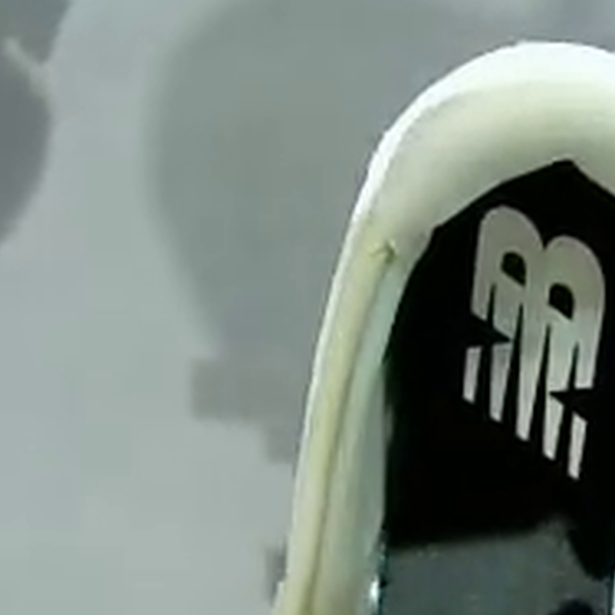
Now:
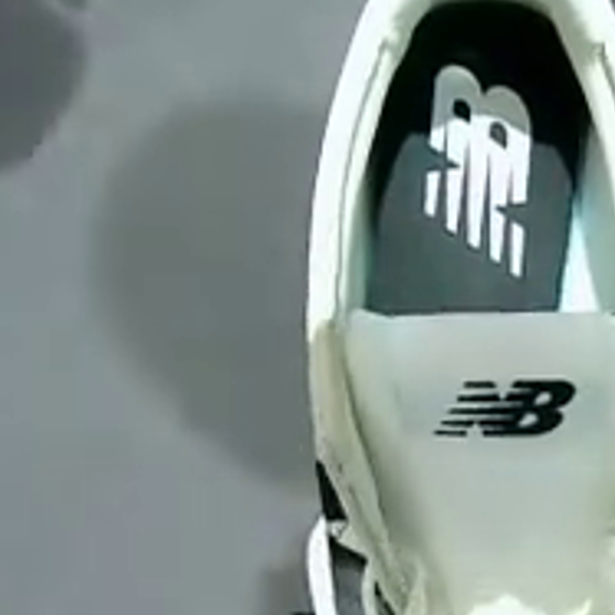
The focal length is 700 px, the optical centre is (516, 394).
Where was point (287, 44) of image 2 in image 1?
[290, 111]
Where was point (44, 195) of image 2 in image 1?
[17, 292]
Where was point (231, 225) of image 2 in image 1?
[229, 345]
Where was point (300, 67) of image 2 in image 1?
[307, 143]
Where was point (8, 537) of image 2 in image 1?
out of view
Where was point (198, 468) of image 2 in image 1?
out of view
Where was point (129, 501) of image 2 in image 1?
out of view
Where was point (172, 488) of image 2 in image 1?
out of view
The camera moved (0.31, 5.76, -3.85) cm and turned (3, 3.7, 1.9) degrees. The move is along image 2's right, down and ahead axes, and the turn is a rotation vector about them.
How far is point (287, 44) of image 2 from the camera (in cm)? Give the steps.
In image 1: (290, 111)
Lens distortion: too large to triangulate
Depth: about 22.4 cm
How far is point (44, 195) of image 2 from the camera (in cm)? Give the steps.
In image 1: (17, 292)
Lens distortion: too large to triangulate
Depth: about 21.5 cm
